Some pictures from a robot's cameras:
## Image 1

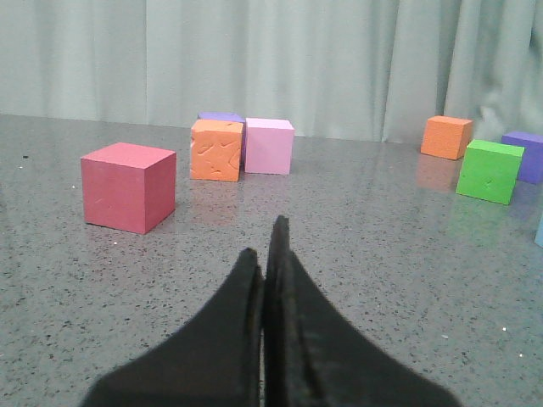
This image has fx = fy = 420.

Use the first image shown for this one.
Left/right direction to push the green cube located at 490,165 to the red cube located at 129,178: left.
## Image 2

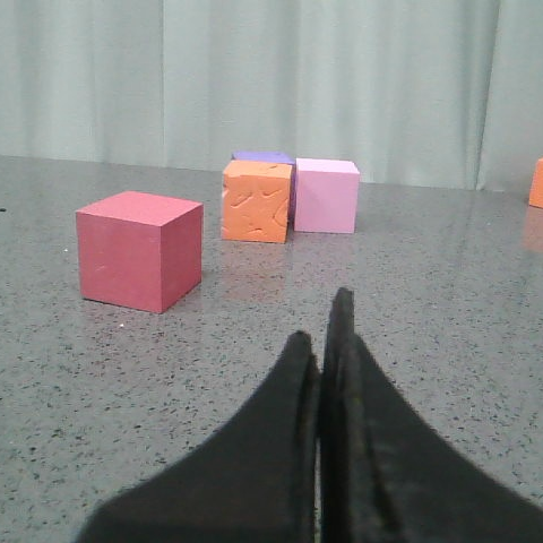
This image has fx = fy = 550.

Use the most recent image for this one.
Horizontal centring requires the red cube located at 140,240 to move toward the right.
